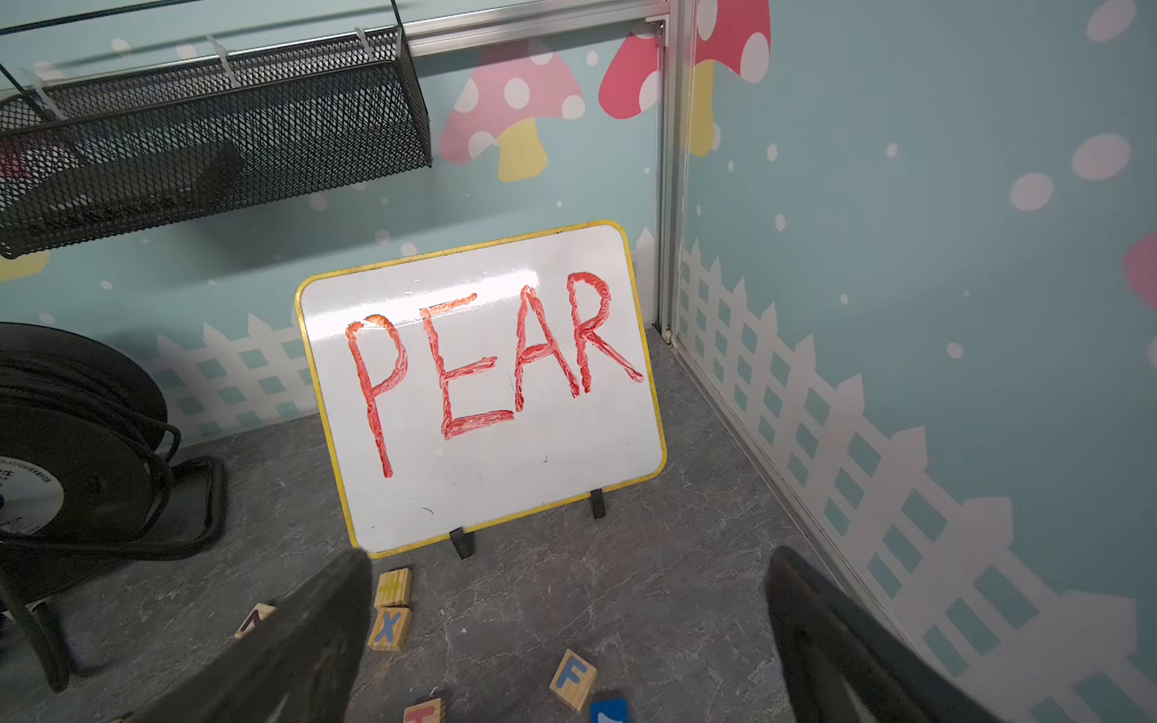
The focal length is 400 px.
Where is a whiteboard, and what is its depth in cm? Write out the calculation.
Pixel: (472, 460)
Opposite edges: (323, 421), (648, 356)
Span in the image = √((648 − 323)² + (421 − 356)²) = 331 px
Real span ≈ 35.2 cm
Distance from the camera = focal length × real span ÷ span in the image = 400 × 35.2 ÷ 331 = 42.5 cm
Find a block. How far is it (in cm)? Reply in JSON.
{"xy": [387, 636], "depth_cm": 38.2}
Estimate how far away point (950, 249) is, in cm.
27.0
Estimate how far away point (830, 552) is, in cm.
45.0
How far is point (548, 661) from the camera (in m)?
0.363
